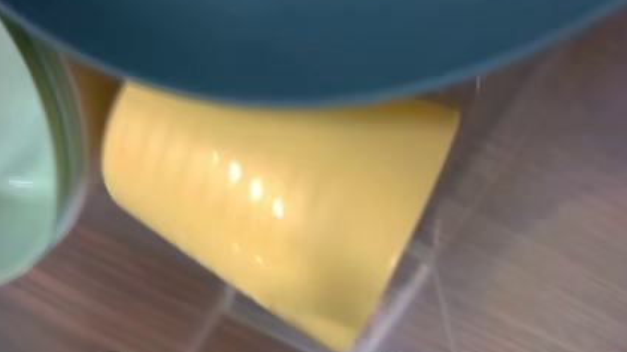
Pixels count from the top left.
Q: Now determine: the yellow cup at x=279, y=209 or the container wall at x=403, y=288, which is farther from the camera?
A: The container wall is deeper.
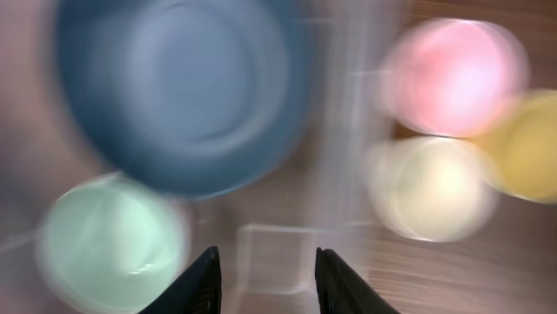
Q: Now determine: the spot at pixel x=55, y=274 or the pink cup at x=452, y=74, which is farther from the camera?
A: The spot at pixel x=55, y=274 is deeper.
